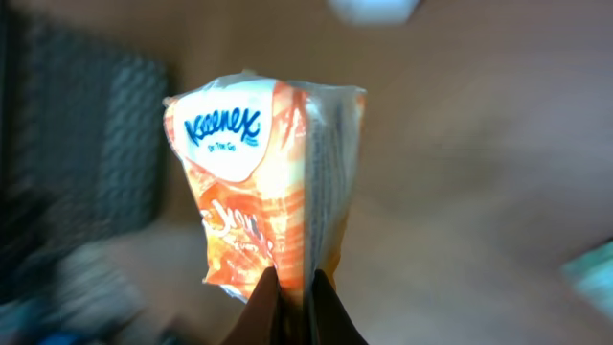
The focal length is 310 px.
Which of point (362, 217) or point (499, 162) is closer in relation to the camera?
point (499, 162)

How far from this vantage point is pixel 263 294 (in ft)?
0.23

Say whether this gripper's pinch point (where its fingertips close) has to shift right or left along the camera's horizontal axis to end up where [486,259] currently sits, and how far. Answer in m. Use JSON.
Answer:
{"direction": "right", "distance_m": 0.177}

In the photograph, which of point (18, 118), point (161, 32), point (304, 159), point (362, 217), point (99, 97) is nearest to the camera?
point (304, 159)

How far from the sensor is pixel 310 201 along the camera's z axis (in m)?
0.08

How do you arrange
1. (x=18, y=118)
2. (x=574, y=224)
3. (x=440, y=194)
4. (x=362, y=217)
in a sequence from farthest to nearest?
(x=18, y=118) → (x=362, y=217) → (x=440, y=194) → (x=574, y=224)

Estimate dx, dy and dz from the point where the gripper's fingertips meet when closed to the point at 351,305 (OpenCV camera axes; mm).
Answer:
(59, 130, 285)

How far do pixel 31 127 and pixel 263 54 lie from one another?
350 mm

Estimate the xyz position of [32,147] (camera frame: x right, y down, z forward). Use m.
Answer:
(-0.392, -0.035, 0.444)

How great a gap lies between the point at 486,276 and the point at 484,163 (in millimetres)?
110

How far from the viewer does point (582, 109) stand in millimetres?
263

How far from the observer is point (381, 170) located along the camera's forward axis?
0.36 meters

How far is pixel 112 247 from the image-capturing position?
76.6 cm

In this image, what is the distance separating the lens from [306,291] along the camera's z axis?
80 millimetres

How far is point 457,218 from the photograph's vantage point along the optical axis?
0.32m

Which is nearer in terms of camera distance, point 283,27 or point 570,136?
point 570,136

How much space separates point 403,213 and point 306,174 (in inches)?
11.77

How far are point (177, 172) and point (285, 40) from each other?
330 millimetres

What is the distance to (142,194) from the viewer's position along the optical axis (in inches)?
23.98

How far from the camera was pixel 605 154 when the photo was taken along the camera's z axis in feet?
0.83

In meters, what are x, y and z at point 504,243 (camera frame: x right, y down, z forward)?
(0.190, 0.069, 0.292)

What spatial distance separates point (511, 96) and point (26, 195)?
0.64 metres

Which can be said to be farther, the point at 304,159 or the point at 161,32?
the point at 161,32

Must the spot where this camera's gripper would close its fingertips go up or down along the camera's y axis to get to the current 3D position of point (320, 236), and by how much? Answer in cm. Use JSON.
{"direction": "up", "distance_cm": 1.7}

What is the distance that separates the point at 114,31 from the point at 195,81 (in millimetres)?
403

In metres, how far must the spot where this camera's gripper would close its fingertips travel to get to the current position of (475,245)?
0.27

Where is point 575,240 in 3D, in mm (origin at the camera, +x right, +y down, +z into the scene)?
(232, 59, 263)
